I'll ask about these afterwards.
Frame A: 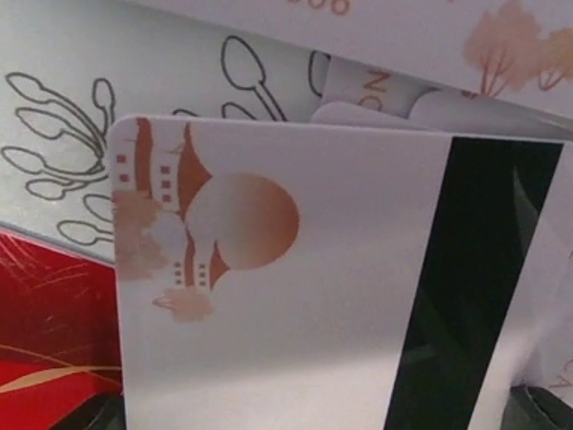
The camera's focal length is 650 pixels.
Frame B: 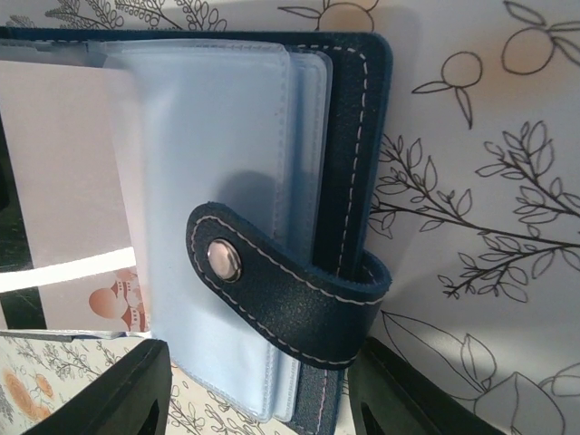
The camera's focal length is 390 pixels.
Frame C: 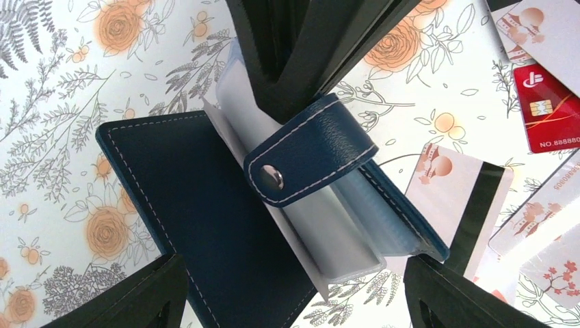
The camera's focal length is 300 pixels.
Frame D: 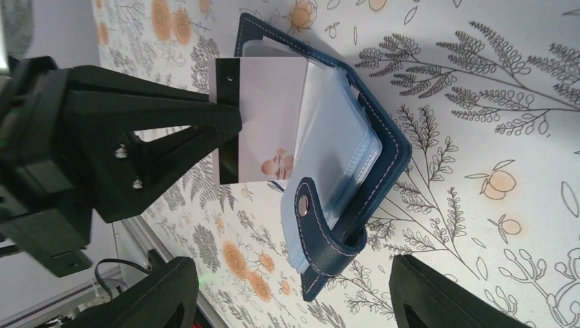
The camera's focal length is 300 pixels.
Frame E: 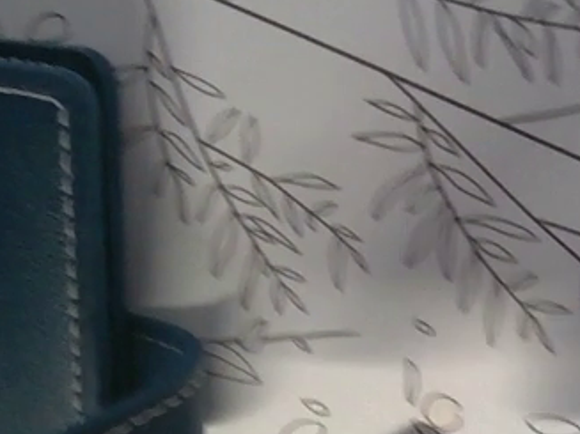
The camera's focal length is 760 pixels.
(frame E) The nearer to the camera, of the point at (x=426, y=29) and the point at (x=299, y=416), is the point at (x=426, y=29).
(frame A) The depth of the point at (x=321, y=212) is 7 cm.
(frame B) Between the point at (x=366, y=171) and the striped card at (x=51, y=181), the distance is 8 cm.
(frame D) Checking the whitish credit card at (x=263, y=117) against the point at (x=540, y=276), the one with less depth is the point at (x=540, y=276).
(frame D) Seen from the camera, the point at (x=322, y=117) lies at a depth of 16 cm.
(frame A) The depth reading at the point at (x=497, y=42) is 6 cm.
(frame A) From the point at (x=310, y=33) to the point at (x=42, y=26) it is 3 cm.
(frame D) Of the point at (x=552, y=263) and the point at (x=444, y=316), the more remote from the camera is the point at (x=552, y=263).
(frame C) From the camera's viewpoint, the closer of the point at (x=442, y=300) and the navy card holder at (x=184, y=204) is the point at (x=442, y=300).
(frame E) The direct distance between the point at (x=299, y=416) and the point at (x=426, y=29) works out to 6 cm.
